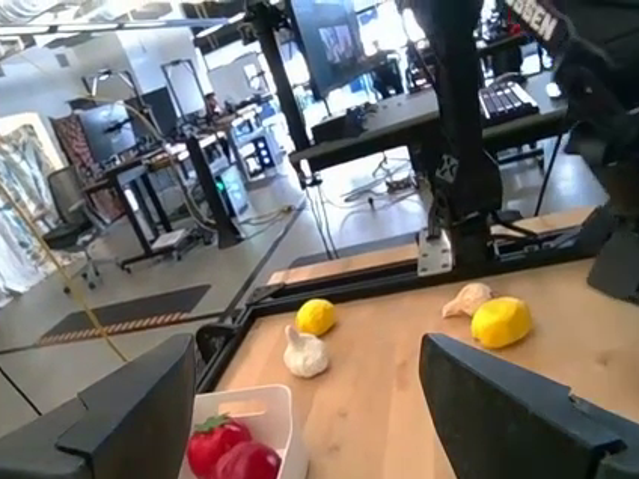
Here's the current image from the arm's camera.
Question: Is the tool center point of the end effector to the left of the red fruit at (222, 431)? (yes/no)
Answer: no

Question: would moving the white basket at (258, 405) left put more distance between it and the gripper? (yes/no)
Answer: yes

